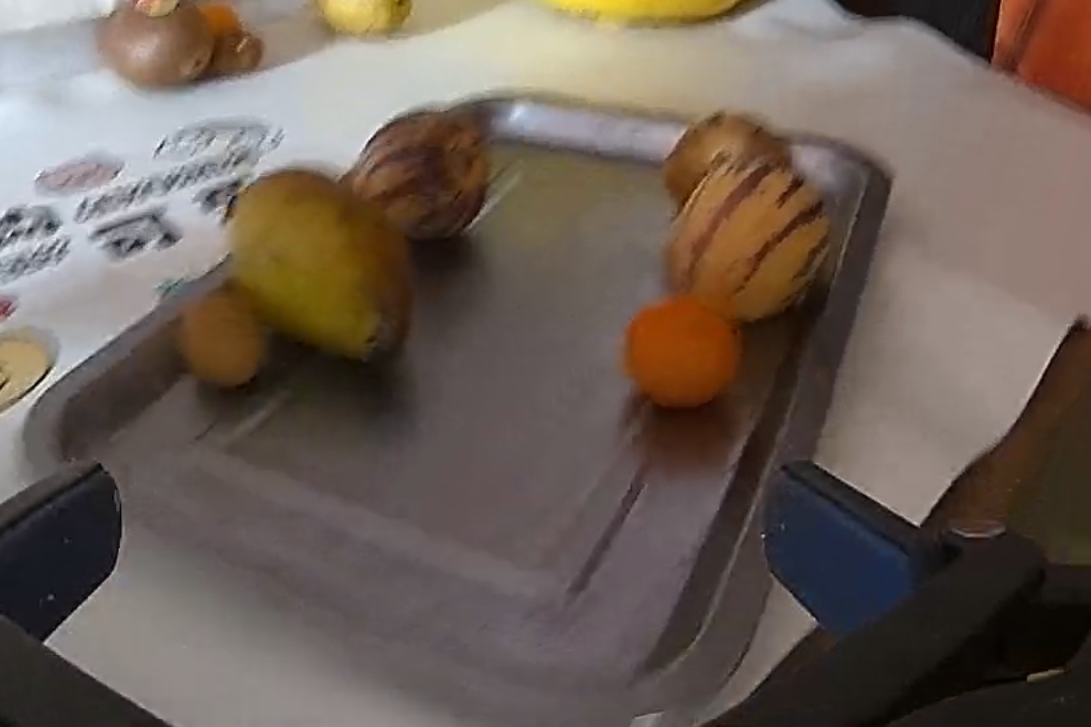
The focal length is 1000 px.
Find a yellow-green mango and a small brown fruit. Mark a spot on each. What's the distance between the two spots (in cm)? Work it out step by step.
Yellow-green mango: at (318, 262), depth ≈ 29.1 cm
Small brown fruit: at (224, 339), depth ≈ 29.4 cm
Difference in the image plane ≈ 3.7 cm
Depth difference = 29.4 − 29.1 = 0.3 cm
Distance = √(difference in the image plane² + depth difference²) = √(3.7² + 0.3²) = 3.7 cm
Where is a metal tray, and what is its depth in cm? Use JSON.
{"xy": [498, 512], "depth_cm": 25.1}
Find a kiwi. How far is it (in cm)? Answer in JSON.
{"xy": [158, 42], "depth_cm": 50.1}
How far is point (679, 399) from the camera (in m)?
0.273
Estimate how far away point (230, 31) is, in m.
0.533
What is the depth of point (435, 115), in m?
0.366
